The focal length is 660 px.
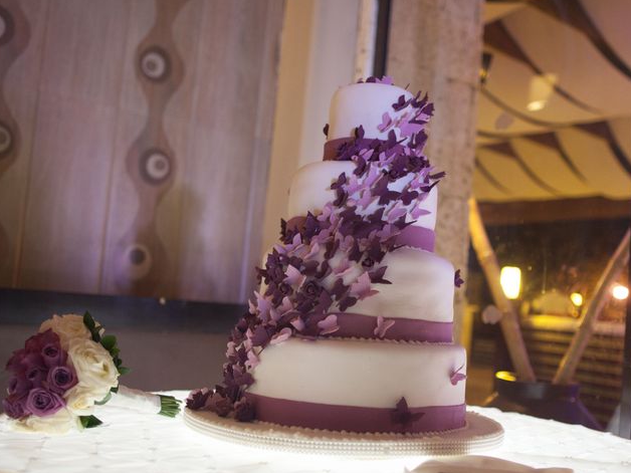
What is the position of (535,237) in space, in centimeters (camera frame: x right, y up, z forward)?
(96, 0, 289)

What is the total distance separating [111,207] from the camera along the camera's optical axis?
2.58 meters

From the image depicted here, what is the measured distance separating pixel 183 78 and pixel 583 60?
5.50 feet

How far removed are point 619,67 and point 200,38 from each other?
1711 millimetres

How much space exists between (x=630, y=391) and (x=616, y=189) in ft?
2.55

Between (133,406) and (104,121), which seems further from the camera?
(104,121)

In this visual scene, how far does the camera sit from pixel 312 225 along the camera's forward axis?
4.46ft

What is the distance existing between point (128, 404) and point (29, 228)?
53.1 inches

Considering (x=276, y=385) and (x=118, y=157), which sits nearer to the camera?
(x=276, y=385)

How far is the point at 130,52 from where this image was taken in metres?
2.63

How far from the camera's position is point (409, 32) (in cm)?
322

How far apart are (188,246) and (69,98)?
743 mm

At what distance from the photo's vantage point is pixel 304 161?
3091 millimetres

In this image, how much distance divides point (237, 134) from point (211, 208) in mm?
355

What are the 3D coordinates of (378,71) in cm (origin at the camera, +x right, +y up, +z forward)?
(31, 82, 329)

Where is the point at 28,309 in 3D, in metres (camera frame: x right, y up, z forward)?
(-0.95, -0.24, 2.20)

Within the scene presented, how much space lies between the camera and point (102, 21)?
2.57 metres

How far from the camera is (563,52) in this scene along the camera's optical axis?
2.86 meters

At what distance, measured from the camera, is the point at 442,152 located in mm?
3131

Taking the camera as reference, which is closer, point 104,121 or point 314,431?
point 314,431

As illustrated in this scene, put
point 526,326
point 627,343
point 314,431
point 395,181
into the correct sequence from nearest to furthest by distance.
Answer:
1. point 314,431
2. point 395,181
3. point 627,343
4. point 526,326

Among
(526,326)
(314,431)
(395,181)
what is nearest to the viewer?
(314,431)

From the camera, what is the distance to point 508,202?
10.0ft
